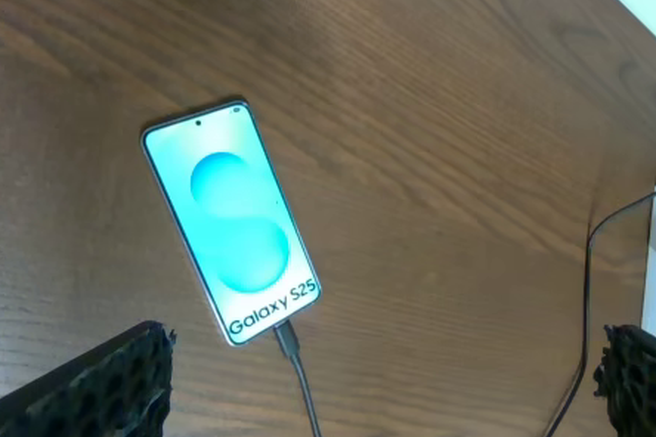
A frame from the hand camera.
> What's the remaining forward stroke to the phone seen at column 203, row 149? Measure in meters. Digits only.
0.202
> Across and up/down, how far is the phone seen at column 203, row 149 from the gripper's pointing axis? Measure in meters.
0.113 left; 0.039 down
